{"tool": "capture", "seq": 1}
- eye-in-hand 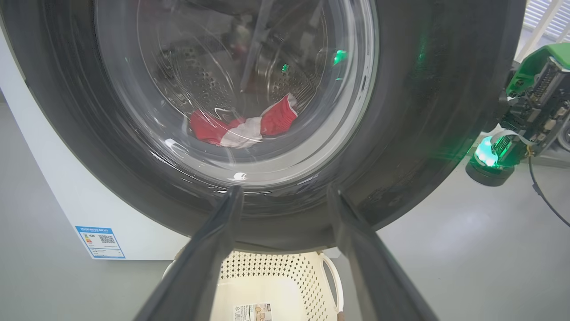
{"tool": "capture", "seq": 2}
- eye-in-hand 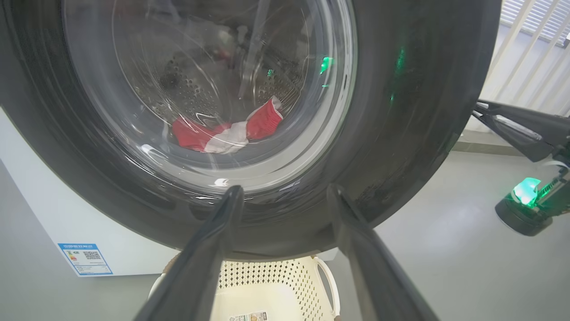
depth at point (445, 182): 109.3 centimeters
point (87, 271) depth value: 43.7 centimeters
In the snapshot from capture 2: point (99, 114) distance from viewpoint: 26.7 centimeters
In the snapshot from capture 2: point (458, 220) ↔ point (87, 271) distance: 118.9 centimeters
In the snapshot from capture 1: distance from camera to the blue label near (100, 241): 43.5 centimeters
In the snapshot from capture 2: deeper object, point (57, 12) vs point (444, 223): Point (444, 223)
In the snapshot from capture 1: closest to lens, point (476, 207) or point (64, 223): Point (64, 223)
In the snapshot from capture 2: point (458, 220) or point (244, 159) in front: Point (244, 159)
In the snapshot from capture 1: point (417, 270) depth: 63.5 centimeters
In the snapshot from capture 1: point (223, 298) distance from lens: 47.9 centimeters
